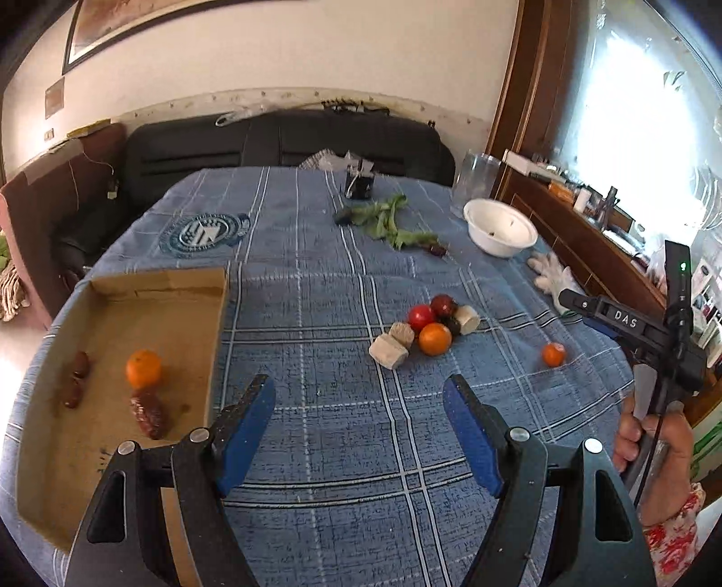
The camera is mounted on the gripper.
depth from camera for the worktop seen at <343, 434>
A. 43.5 cm B. 29.7 cm C. 20.4 cm D. 13.9 cm
C.

Tell me the distance from the camera to the spot at <489, 418>.
A. 8.0 cm B. 11.3 cm
A.

The spot at <321, 189> and the white glove seen at <553, 273>: which one is nearer to the camera?
A. the white glove seen at <553, 273> B. the spot at <321, 189>
A.

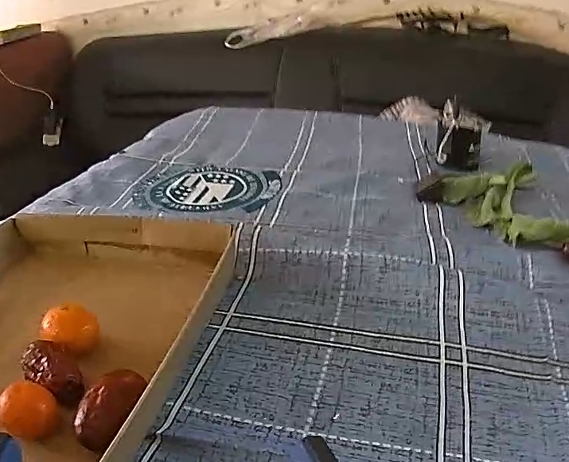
depth from camera for the black sofa seen at <321, 83>
A. 83.0 cm B. 139.6 cm
B.

Tell me the distance from the camera to the blue checked tablecloth seen at <441, 370>.
A. 27.5 cm B. 41.0 cm
A.

The spot at <119, 296> and the spot at <349, 389>: which one is nearer to the camera?
A. the spot at <119, 296> B. the spot at <349, 389>
B.

